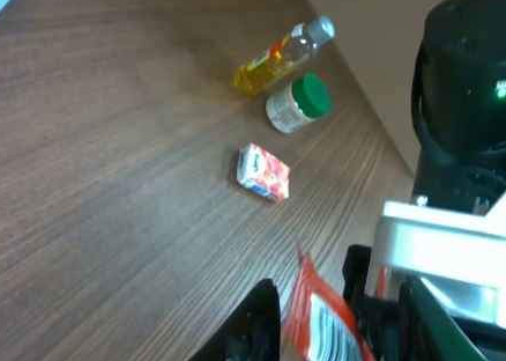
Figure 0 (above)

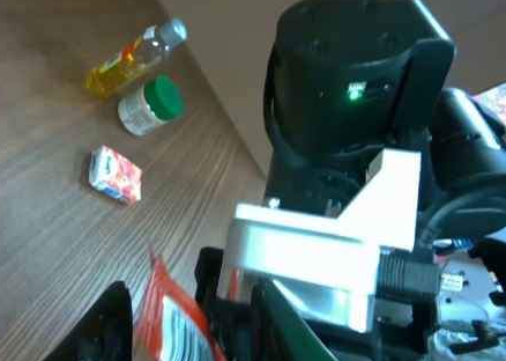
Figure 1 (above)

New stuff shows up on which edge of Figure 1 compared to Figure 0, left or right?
Right.
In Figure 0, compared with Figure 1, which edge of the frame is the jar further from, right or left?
Left.
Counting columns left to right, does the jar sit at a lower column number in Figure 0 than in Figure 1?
No.
